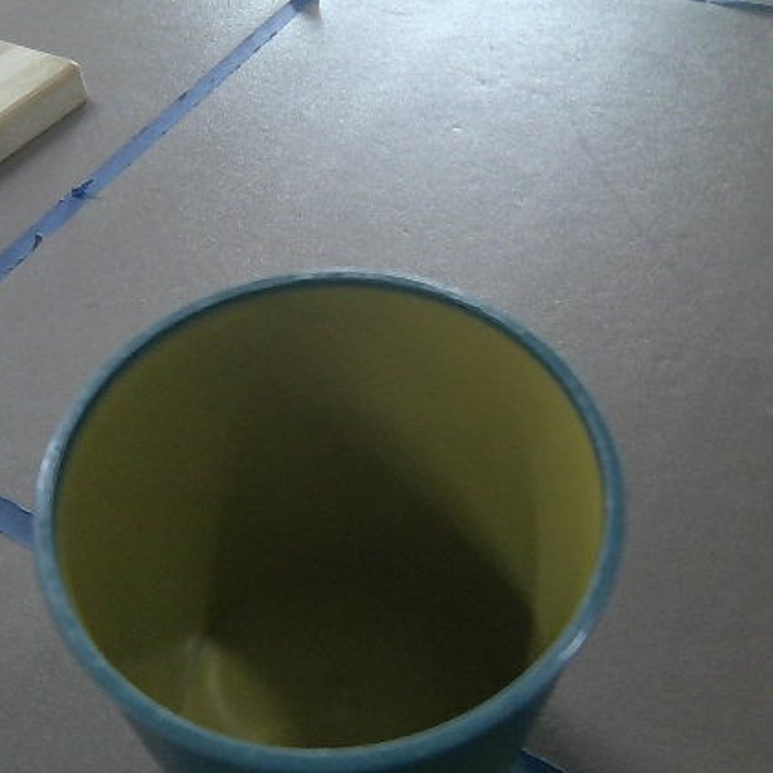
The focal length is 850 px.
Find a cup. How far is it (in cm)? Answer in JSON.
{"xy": [329, 516], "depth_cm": 19.2}
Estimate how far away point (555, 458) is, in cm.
14.3
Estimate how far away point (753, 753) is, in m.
0.19
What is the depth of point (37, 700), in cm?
19.9
